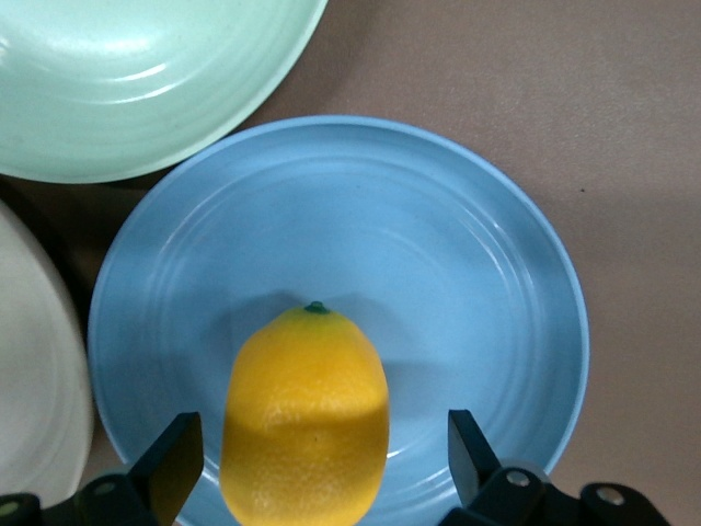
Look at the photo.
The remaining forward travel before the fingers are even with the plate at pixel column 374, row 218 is 1.3 centimetres.
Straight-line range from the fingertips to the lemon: 3.9 centimetres.
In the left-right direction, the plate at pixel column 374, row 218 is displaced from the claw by 1.9 centimetres to the right.
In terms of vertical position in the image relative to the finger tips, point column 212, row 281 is further up.
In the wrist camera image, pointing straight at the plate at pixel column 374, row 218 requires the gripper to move up.
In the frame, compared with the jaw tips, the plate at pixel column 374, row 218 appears higher.
